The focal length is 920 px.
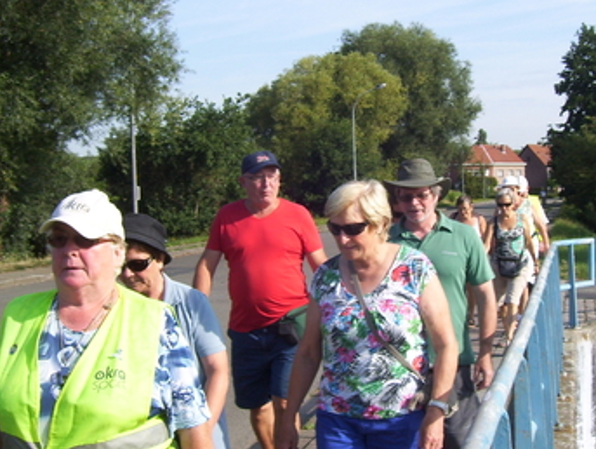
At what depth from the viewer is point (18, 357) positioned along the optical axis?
2.38 meters

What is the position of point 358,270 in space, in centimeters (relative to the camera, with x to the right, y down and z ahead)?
(22, 17, 337)

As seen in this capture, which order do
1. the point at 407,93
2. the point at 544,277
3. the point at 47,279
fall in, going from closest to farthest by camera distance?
1. the point at 544,277
2. the point at 47,279
3. the point at 407,93

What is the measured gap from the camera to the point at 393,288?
329 centimetres

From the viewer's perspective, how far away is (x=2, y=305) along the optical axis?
14807mm

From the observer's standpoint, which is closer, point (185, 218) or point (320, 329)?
point (320, 329)

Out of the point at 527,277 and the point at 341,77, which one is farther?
the point at 341,77

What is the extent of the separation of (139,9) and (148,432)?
21.7 meters

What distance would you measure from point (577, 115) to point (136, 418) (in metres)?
53.0

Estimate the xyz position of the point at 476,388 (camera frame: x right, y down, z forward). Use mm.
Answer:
(878, 805, 4462)

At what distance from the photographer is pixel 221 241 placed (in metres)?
4.81

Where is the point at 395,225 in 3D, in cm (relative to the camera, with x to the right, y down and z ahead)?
(49, 0, 458)

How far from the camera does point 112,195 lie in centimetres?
3215

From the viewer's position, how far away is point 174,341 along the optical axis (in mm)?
2527

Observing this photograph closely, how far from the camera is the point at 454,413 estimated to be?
380 cm

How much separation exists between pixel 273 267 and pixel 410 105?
2414 inches

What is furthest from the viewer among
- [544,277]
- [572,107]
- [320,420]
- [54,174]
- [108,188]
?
[572,107]

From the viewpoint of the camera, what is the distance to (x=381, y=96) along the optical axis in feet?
200

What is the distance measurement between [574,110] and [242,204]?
166 feet

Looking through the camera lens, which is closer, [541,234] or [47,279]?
[541,234]

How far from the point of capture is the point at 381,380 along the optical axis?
326cm

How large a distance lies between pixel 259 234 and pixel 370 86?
57.3 metres

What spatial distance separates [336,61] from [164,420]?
6124cm
